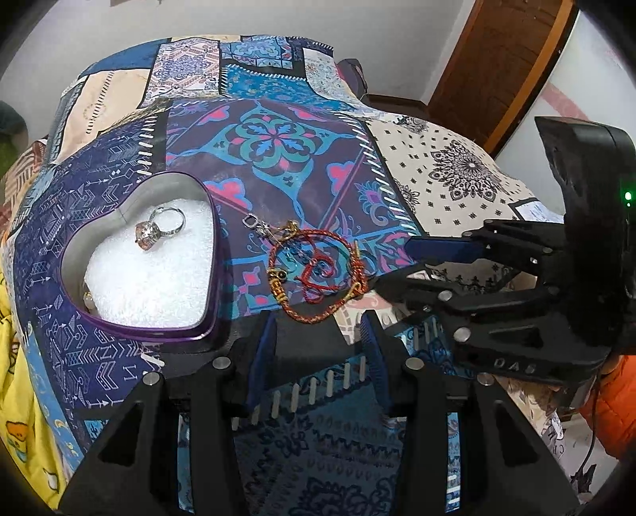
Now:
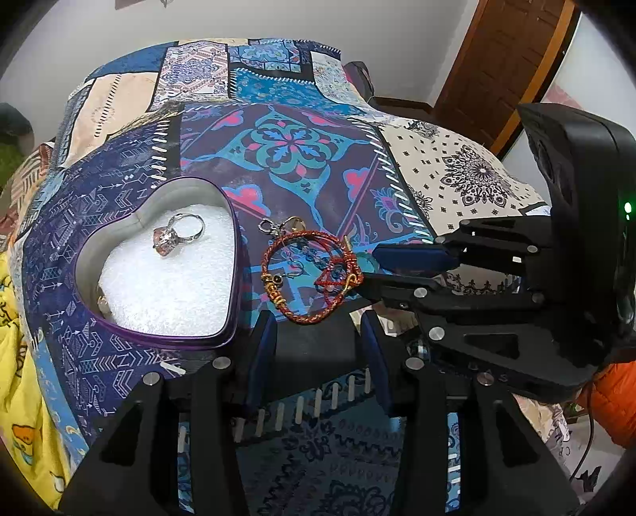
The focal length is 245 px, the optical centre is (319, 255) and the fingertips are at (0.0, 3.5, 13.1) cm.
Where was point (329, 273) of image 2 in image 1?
[311, 268]
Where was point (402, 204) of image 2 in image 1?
[388, 198]
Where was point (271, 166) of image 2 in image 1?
[254, 160]
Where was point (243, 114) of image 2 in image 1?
[229, 109]
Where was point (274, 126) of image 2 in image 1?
[259, 120]
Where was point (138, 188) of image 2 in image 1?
[124, 183]
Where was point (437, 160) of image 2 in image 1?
[425, 155]
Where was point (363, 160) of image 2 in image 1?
[347, 154]
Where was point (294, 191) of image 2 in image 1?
[277, 185]
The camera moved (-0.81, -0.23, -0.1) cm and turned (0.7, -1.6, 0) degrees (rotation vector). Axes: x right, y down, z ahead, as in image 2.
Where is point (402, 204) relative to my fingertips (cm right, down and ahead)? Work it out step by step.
Same point in image 1: (388, 198)
Lens distortion: small
Without the rotation = (388, 198) rotated by (-0.7, 1.6, 0) degrees = (395, 201)
Shift in x = 395 - 402 = -7 px, too small to triangulate
Estimated depth ≈ 20.9 cm
Right of the camera ≈ 7.6 cm
Down from the camera ≈ -4.6 cm
From the fingertips = (right, down, depth) - fingertips = (7.6, -4.6, 20.9) - (0.0, 3.5, 13.1) = (7.6, -8.1, 7.8) cm
Is that point where the fingertips would close? no
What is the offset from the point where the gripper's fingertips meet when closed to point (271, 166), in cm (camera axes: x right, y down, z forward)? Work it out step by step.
Same point in image 1: (254, 160)
Lens distortion: small
Without the rotation = (254, 160) rotated by (-0.7, 1.6, 0) degrees = (262, 164)
Shift in x = 262 - 271 = -9 px, too small to triangulate
Estimated depth ≈ 17.7 cm
Right of the camera ≈ -3.7 cm
Down from the camera ≈ -6.9 cm
From the fingertips = (right, down, depth) - fingertips = (-3.7, -6.9, 17.7) - (0.0, 3.5, 13.1) = (-3.7, -10.4, 4.6) cm
Is that point where the fingertips would close? no
